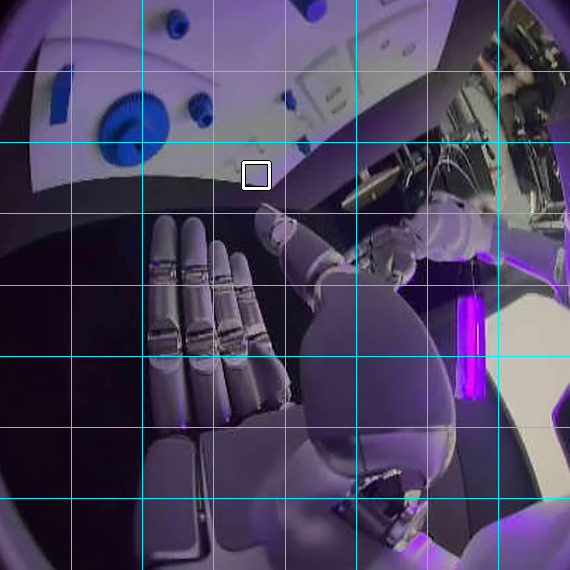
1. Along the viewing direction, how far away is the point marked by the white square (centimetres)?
32.6 centimeters
